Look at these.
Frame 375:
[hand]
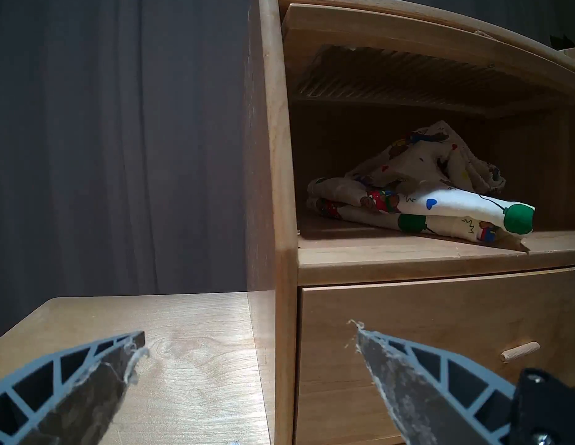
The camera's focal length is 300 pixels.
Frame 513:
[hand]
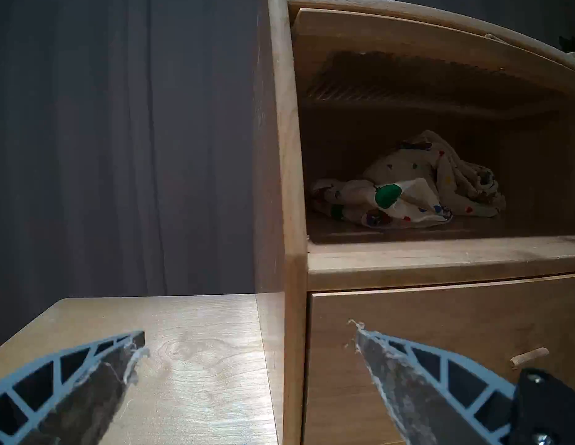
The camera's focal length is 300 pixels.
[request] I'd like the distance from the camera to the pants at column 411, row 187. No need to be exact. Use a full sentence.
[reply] The distance between the lens and the pants at column 411, row 187 is 29 centimeters.
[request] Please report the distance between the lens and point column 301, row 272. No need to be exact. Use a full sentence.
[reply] Point column 301, row 272 sits 18 centimeters from the camera.
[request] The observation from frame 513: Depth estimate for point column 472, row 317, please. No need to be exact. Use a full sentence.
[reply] The camera sees point column 472, row 317 at a depth of 20 centimeters.
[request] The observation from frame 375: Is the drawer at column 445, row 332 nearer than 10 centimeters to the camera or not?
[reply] No.
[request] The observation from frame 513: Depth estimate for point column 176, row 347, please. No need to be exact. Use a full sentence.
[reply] The image puts point column 176, row 347 at a depth of 38 centimeters.
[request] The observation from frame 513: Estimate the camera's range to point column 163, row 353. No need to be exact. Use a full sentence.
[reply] Looking through the camera, point column 163, row 353 is about 36 centimeters away.
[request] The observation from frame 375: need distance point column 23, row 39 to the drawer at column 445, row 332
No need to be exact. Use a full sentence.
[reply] Measured in 3D, the distance from point column 23, row 39 to the drawer at column 445, row 332 is 140 centimeters.
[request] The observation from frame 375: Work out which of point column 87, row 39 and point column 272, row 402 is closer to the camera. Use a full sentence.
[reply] Of point column 87, row 39 and point column 272, row 402, the lower depth value goes to point column 272, row 402.
